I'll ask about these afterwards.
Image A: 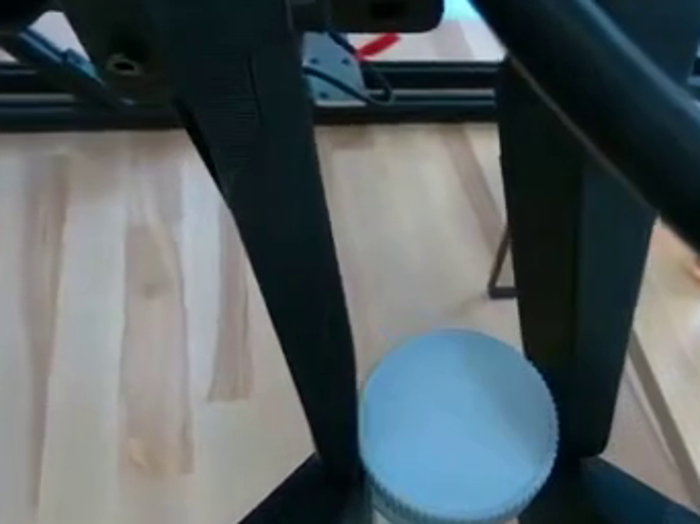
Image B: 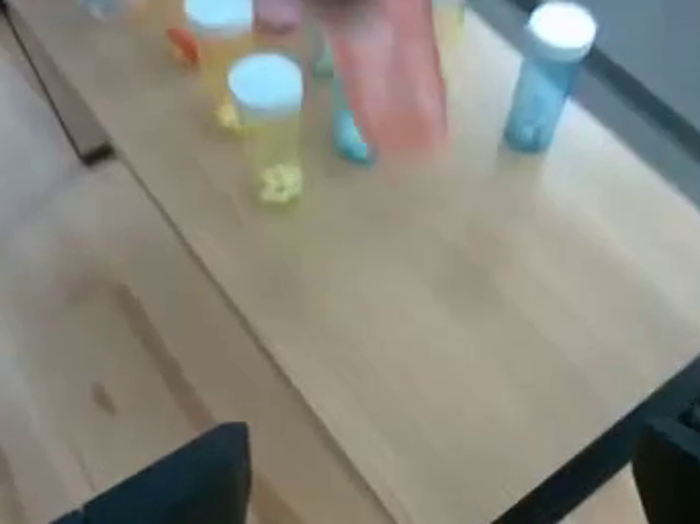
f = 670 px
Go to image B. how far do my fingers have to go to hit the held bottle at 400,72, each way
Left by 1.0 cm; up by 6.1 cm; forward by 12.8 cm.
